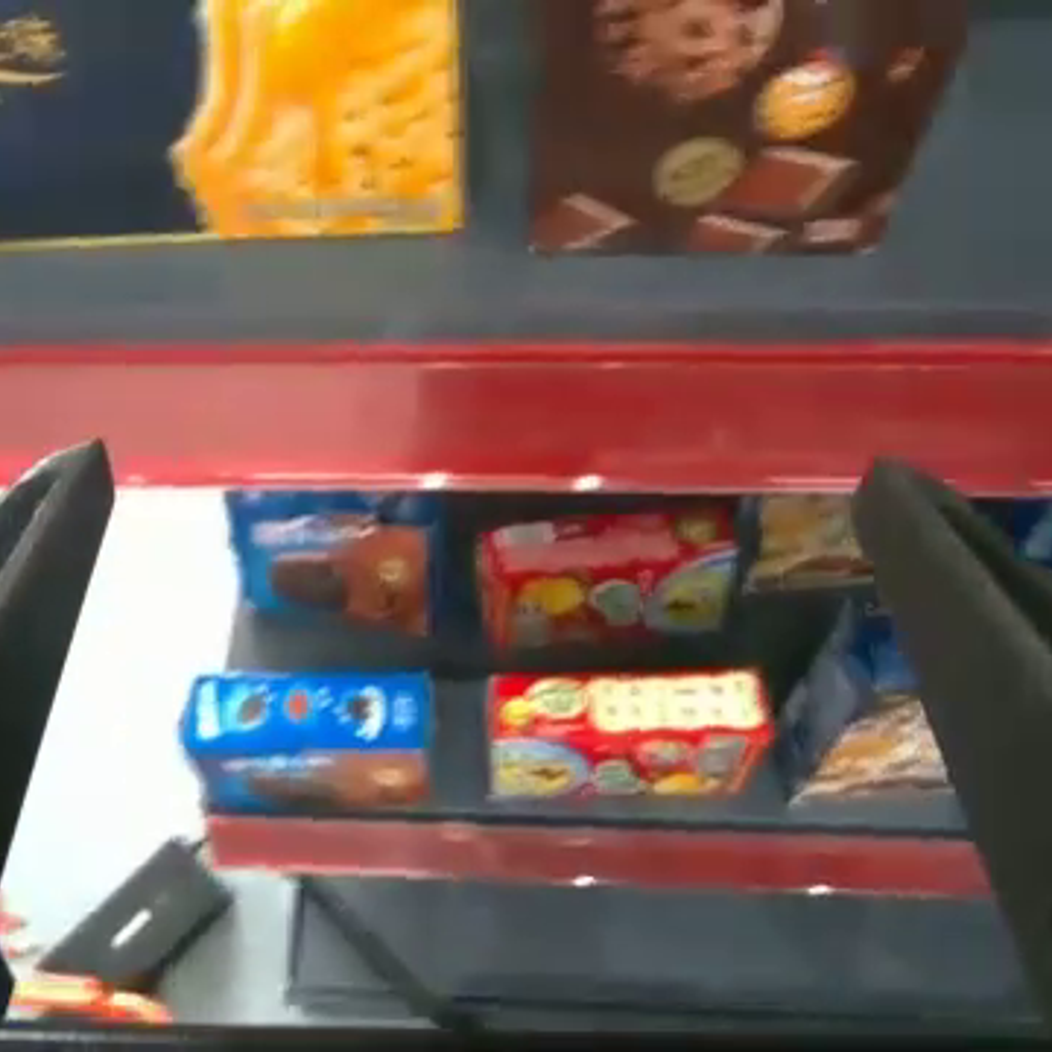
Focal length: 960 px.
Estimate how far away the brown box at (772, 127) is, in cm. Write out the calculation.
Physical span ≈ 9.0 cm
Edges: (530, 127), (924, 127)
Span in the image = 924 - 530 = 394 px
Distance = focal length × physical span / span in the image = 960 × 9.0 / 394 = 21.9 cm
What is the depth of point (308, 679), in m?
0.565
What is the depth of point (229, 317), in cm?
25.4
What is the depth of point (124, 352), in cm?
25.7
